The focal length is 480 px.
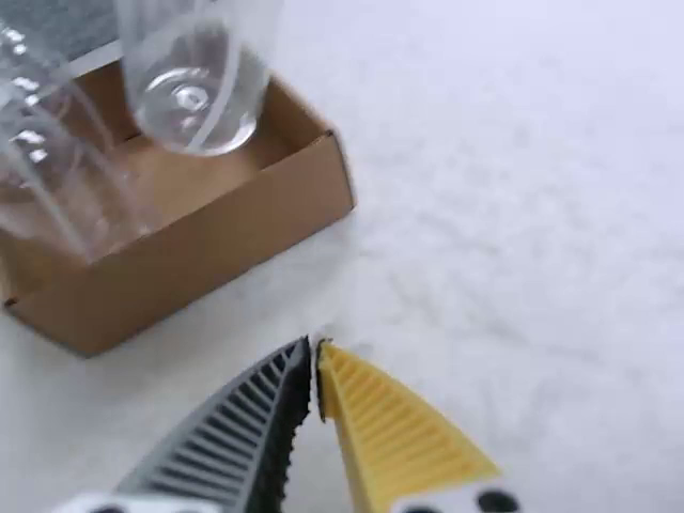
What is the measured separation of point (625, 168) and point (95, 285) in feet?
0.92

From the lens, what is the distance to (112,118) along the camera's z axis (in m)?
0.32

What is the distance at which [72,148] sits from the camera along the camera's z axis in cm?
19.7

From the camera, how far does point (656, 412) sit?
0.626 ft

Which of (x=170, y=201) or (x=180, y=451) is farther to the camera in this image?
(x=170, y=201)

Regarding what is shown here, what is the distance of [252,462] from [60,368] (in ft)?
0.70

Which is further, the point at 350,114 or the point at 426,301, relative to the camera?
the point at 350,114

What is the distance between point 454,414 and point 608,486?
60 millimetres

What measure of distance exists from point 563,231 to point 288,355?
183 mm

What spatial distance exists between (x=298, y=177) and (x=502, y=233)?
4.34 inches

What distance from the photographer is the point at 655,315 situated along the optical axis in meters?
0.21

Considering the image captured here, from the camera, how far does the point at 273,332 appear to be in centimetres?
24.5

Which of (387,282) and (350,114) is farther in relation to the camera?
(350,114)

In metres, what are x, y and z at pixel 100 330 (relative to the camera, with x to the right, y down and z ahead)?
(-0.121, 0.037, 0.244)

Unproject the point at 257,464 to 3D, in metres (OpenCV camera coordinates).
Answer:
(-0.015, 0.037, 0.086)

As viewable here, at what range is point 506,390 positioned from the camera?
20.4 cm

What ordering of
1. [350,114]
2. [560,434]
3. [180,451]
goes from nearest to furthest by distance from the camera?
1. [180,451]
2. [560,434]
3. [350,114]

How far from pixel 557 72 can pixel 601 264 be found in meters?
0.17

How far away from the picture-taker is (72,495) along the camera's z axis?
0.21 m

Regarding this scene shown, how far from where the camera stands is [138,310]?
249 mm

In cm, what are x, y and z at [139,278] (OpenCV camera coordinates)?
(-9.7, 1.0, 23.4)

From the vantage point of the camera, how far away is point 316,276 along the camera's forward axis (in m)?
0.26

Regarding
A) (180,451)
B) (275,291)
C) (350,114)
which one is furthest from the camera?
(350,114)
